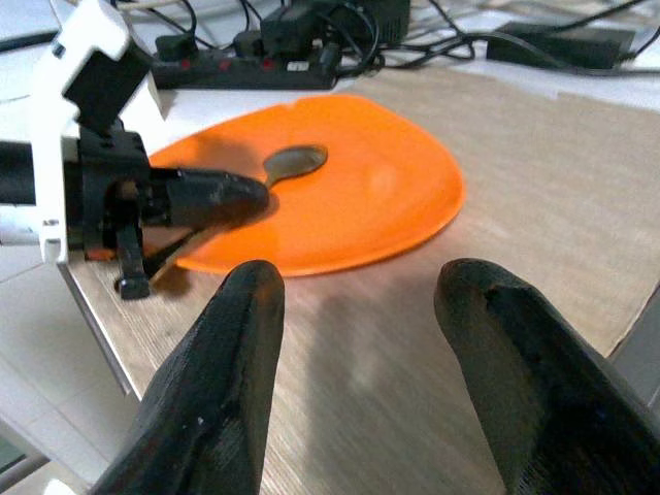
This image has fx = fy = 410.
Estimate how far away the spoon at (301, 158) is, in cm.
30.9
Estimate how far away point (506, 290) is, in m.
0.077
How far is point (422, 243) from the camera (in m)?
0.227
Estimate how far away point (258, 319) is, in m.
0.074
